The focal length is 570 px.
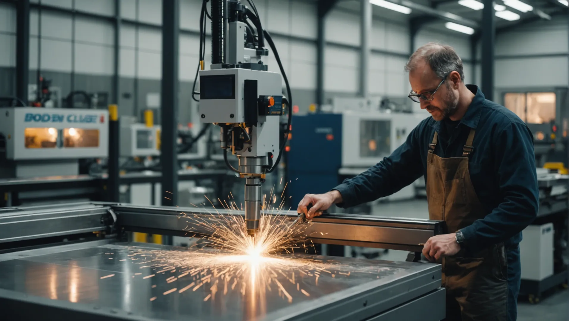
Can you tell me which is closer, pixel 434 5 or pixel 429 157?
pixel 429 157

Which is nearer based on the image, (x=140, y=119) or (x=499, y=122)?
(x=499, y=122)

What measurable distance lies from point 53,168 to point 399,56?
12.0m

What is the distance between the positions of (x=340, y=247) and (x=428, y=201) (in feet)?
7.60

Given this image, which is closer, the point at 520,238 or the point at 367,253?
the point at 520,238

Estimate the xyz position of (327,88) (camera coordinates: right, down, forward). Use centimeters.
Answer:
(103, -171, 1351)

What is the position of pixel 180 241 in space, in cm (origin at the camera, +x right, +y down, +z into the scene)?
(-97, 75, 528)

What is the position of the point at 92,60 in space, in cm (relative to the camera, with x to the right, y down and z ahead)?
(-312, -163, 922)

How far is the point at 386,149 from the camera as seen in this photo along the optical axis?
6449 millimetres

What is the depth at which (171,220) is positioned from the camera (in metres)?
2.11

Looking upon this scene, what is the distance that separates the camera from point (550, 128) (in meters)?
7.44

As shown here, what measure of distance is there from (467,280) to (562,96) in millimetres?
6606

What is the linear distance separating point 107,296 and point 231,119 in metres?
0.63

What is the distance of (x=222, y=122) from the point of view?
5.62 ft

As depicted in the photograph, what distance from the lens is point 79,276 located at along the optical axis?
1.52 metres

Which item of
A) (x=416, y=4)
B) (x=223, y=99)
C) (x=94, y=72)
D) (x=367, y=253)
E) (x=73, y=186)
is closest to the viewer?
(x=223, y=99)

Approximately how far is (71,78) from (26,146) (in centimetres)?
457

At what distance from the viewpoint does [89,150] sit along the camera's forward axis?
5.05 meters

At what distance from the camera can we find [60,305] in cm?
122

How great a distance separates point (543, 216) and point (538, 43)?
13.2 metres

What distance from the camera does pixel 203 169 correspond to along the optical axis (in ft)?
23.8

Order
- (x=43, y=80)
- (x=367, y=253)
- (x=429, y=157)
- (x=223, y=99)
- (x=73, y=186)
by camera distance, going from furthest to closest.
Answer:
(x=43, y=80)
(x=367, y=253)
(x=73, y=186)
(x=429, y=157)
(x=223, y=99)

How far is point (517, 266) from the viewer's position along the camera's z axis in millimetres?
1926
